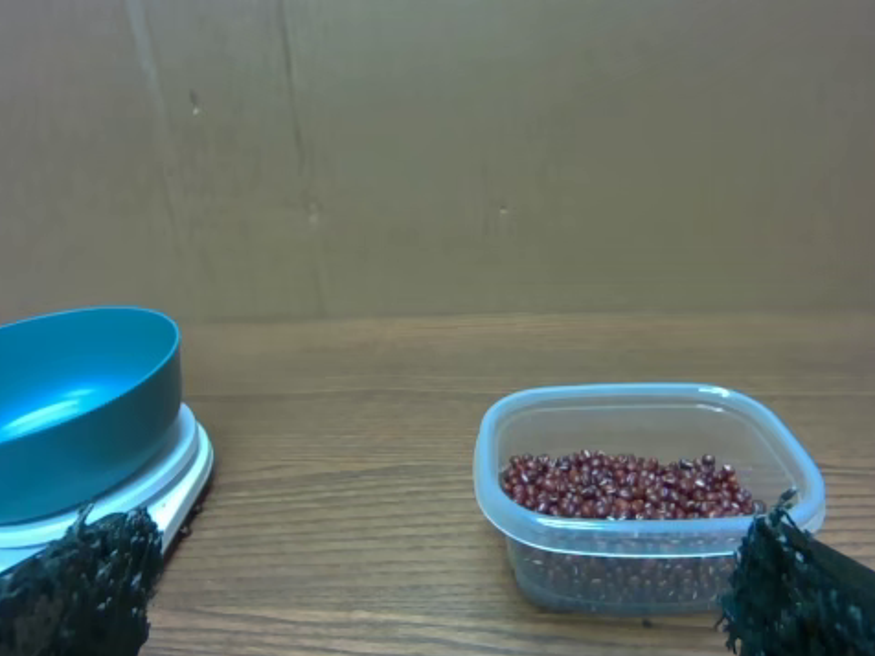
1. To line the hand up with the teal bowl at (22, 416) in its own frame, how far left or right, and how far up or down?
left: 292 mm, down: 149 mm
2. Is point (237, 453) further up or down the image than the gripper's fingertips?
up
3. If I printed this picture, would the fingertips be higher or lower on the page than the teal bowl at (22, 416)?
lower
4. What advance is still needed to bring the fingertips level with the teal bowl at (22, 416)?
265 mm
